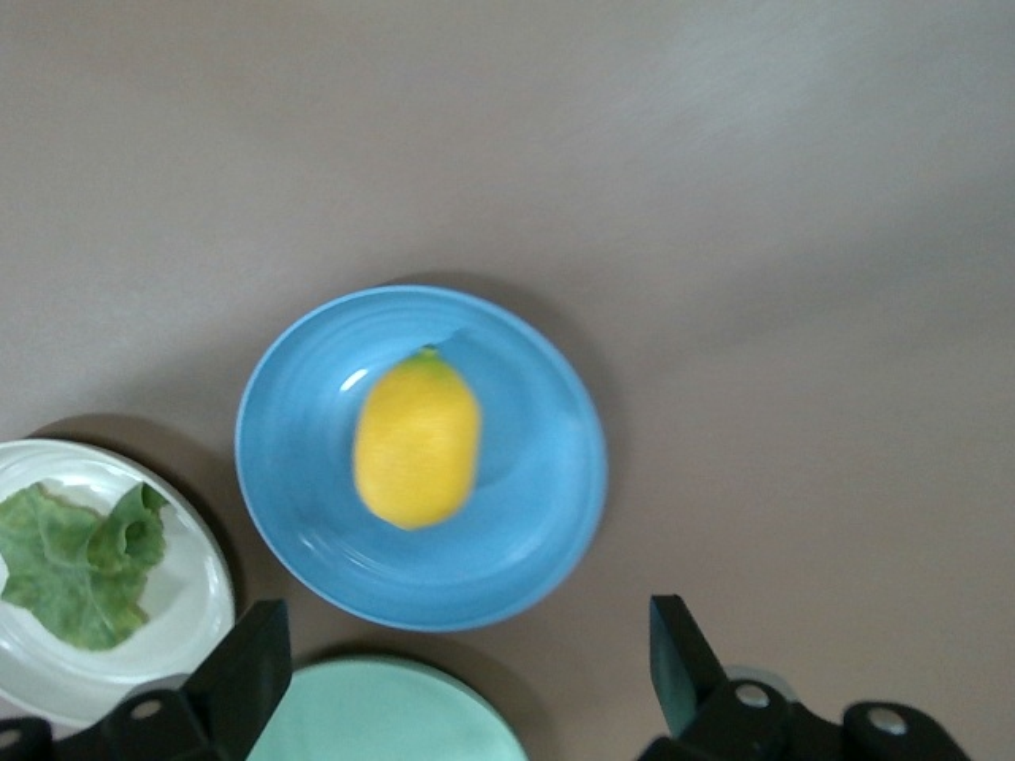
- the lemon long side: 0.094m
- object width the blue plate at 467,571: 0.203m
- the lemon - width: 0.061m
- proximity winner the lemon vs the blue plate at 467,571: the lemon
